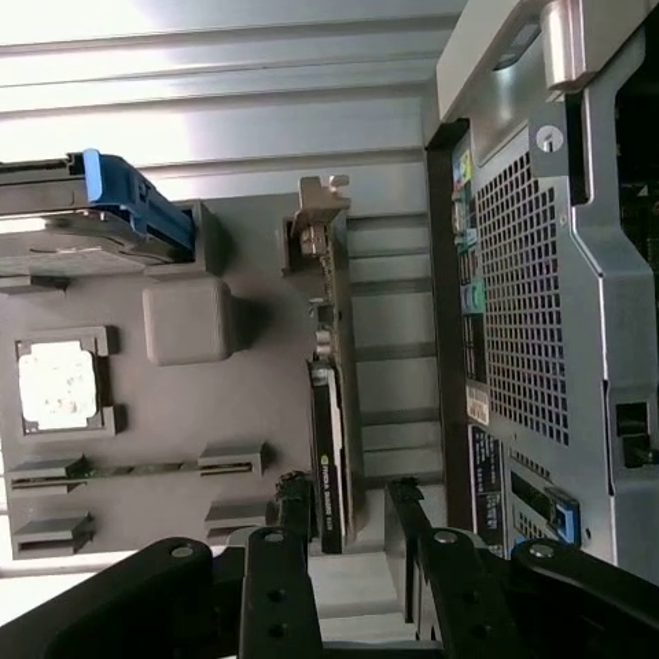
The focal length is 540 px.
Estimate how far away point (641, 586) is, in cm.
8.9
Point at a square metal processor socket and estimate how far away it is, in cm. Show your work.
Pixel: (62, 363)
Edge pixels: (60, 329), (70, 439)
Apparent size = sqrt((70 - 60)^2 + (439 - 329)^2) = 110 px
True size ≈ 6.4 cm
Distance = focal length * true size / apparent size = 540 * 6.4 / 110 = 31.4 cm
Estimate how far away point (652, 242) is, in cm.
31.0
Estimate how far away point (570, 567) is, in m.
0.095
